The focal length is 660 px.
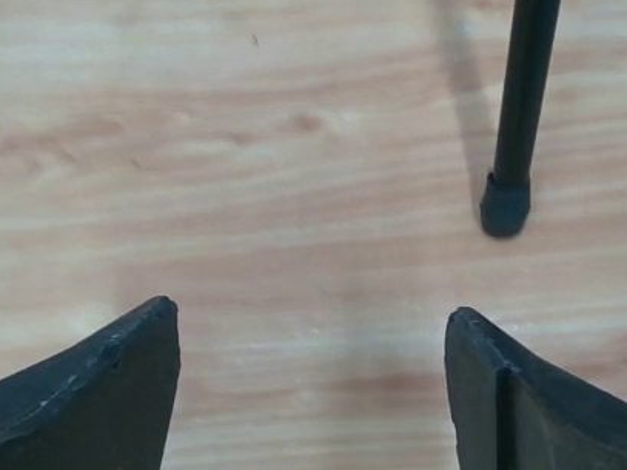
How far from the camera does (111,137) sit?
0.930ft

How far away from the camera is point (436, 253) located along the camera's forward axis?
0.846ft

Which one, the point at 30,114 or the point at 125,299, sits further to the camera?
the point at 30,114

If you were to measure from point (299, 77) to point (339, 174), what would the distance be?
4.9 cm

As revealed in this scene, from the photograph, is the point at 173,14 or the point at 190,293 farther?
the point at 173,14

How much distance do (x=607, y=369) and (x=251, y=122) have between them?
0.171 m

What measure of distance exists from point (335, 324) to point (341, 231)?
1.46 inches

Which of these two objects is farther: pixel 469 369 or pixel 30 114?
pixel 30 114

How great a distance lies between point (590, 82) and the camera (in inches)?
10.90

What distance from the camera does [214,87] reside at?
288 millimetres

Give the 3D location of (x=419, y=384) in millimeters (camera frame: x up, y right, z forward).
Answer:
(-55, 39, 243)

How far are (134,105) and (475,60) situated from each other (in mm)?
148

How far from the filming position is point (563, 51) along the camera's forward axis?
0.926 feet

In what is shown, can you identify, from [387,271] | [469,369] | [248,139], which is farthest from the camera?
[248,139]

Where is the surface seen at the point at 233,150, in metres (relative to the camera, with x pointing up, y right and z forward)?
(0.035, -0.033, 0.278)

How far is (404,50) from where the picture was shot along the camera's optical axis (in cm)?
28.8

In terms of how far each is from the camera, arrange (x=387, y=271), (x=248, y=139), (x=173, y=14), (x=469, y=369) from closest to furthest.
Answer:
(x=469, y=369) → (x=387, y=271) → (x=248, y=139) → (x=173, y=14)

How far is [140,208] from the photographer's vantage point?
0.273 meters

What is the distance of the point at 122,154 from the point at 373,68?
0.371 ft

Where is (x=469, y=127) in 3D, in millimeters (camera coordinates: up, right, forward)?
(45, 65, 274)

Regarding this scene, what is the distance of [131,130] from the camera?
0.284 metres

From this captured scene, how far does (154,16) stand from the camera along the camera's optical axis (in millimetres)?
302

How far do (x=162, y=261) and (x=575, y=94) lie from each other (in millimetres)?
185
